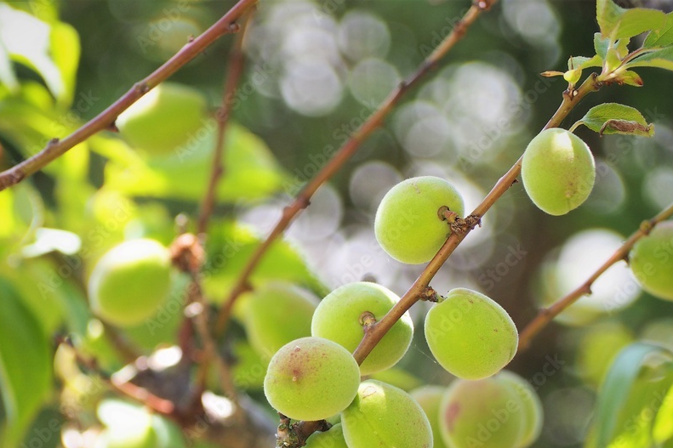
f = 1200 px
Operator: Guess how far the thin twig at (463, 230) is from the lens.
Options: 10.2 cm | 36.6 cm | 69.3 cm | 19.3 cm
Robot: 36.6 cm
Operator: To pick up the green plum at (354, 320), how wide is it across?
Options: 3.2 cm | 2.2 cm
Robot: 3.2 cm
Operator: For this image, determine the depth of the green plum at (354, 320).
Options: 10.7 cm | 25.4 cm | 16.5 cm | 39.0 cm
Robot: 39.0 cm
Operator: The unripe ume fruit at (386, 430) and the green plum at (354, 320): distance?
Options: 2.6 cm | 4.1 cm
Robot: 4.1 cm
